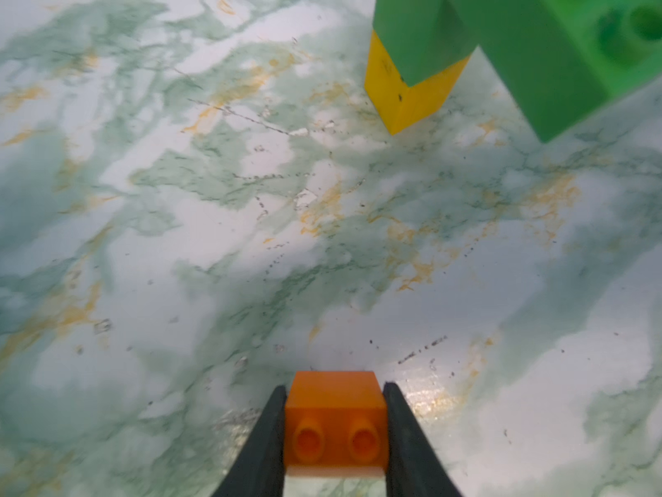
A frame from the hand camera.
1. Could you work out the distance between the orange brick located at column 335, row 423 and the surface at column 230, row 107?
About 156 mm
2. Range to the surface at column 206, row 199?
About 150 mm
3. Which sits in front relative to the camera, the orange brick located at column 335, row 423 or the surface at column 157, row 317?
The orange brick located at column 335, row 423
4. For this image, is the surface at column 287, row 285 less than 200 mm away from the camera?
Yes
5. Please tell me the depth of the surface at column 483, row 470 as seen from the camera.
About 136 mm
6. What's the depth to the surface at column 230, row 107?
About 157 mm
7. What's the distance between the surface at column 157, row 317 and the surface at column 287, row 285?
About 70 mm
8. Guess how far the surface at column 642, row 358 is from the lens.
About 142 mm
